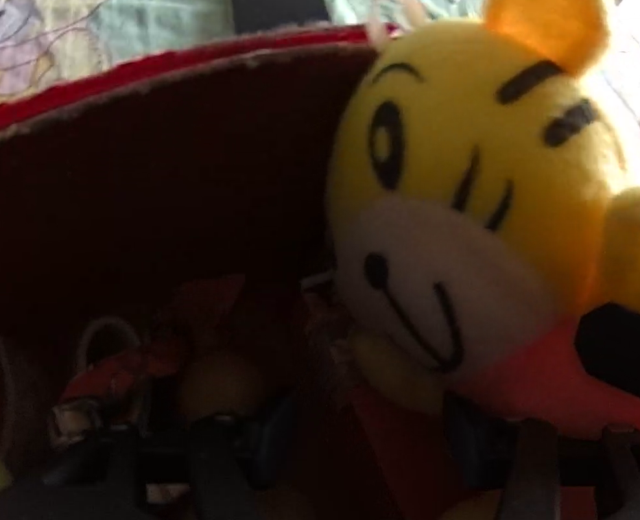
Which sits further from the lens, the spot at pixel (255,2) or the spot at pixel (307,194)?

The spot at pixel (255,2)

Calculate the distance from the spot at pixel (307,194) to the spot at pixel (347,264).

5.9 cm

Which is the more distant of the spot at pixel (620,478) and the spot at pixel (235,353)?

The spot at pixel (235,353)

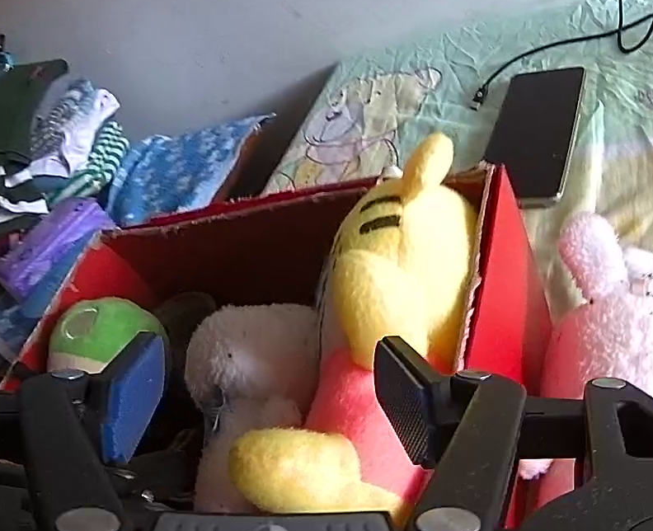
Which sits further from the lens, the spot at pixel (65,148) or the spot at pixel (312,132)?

The spot at pixel (65,148)

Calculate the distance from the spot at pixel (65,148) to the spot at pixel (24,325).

26.0 cm

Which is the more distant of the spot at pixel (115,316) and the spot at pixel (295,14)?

The spot at pixel (295,14)

